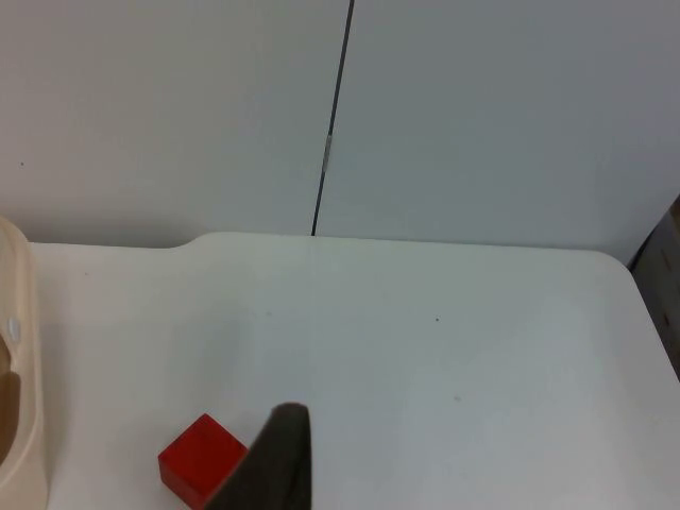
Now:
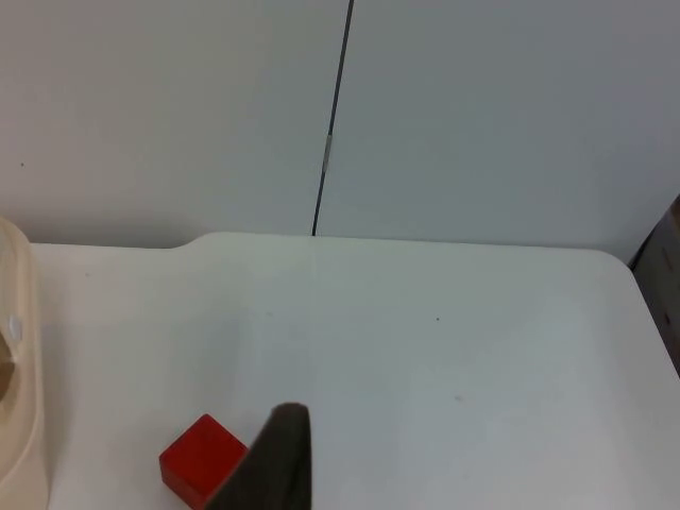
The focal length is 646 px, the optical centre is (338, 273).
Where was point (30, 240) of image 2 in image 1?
[29, 239]
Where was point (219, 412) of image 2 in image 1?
[218, 412]
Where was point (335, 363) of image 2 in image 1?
[334, 364]
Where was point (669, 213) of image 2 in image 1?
[669, 214]
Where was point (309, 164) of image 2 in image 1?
[309, 164]
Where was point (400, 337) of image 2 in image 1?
[399, 337]
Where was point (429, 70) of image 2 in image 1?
[430, 71]
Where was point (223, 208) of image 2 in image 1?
[223, 208]
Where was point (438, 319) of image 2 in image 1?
[437, 319]
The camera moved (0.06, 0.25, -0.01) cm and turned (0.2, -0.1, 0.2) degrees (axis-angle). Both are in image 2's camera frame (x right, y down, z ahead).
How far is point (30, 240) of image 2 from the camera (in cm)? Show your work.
Same point in image 1: (29, 239)
Lens distortion: small
Without the rotation = (29, 239) rotated by (-0.2, 0.1, -0.2) degrees = (30, 242)
Parallax in y = 242 − 240 = 2 px, too small to triangulate
Depth by eye ≈ 70.5 cm
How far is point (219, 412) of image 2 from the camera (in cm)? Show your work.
Same point in image 1: (218, 412)
Lens distortion: small
Without the rotation = (218, 412) rotated by (-0.2, 0.1, -0.2) degrees = (220, 415)
Parallax in y = 415 − 412 = 3 px, too small to triangulate
Depth by eye ≈ 57.5 cm
